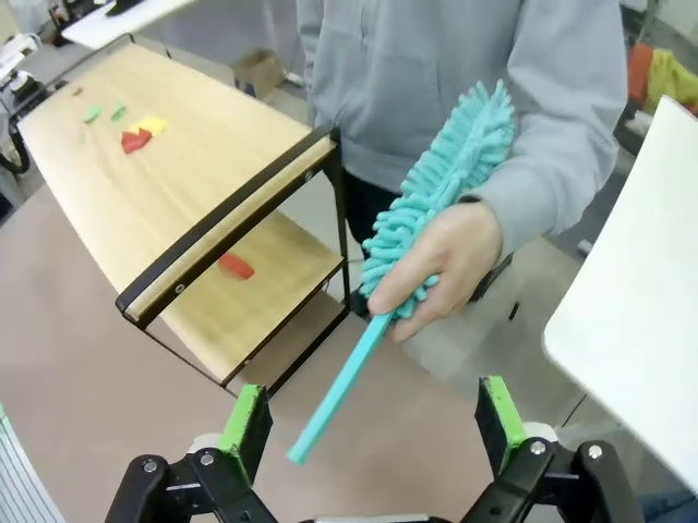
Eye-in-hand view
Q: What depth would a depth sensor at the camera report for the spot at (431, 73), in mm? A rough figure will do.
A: 424
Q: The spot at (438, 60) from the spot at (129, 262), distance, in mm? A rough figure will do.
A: 389
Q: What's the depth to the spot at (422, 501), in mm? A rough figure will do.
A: 446
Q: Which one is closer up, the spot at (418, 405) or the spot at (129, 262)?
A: spot at (129, 262)
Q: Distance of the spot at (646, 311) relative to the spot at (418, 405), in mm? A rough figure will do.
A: 410
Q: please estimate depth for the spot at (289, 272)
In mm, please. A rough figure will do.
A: 451
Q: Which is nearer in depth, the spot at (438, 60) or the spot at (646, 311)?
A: spot at (438, 60)
